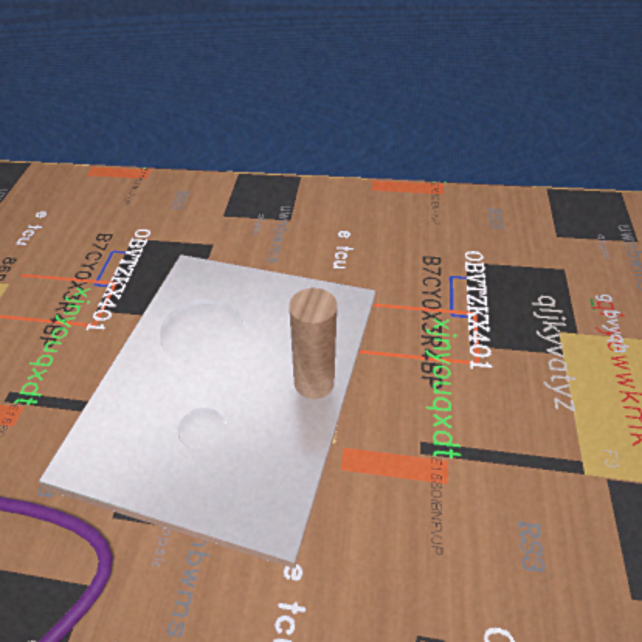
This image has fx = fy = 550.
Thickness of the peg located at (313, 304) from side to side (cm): 2.0
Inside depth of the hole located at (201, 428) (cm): 0.3
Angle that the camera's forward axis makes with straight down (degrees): 42
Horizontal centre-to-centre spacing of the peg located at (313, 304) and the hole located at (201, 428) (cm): 5.9
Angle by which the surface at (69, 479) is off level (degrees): 1
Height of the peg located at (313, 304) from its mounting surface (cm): 5.6
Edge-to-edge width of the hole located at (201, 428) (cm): 2.3
